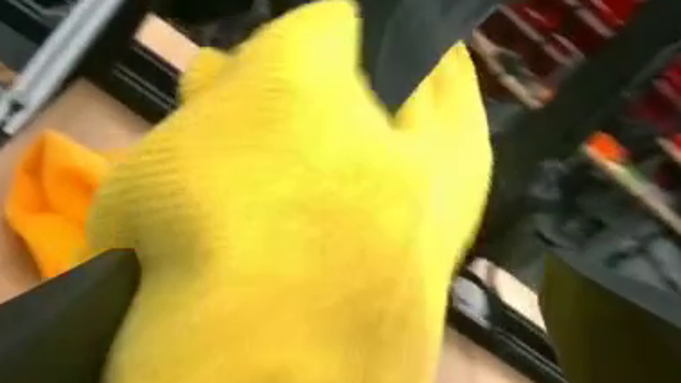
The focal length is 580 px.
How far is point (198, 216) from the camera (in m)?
0.085
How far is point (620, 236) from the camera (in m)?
3.572
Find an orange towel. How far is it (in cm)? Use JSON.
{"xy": [60, 169], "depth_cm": 33.3}
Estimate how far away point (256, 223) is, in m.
0.086
